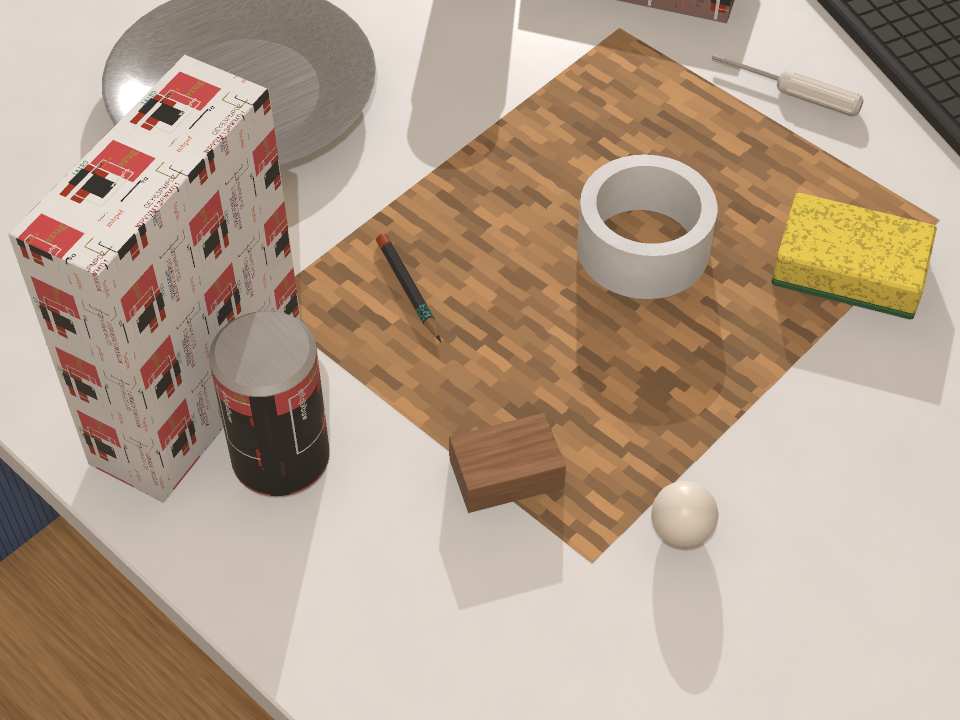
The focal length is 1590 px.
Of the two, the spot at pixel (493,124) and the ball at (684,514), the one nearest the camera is the ball at (684,514).
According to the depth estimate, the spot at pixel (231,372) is 0.97 m from the camera.
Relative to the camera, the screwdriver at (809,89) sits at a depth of 1.27 m.
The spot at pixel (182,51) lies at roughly 1.31 m from the camera.
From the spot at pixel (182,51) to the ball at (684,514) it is 0.59 m.
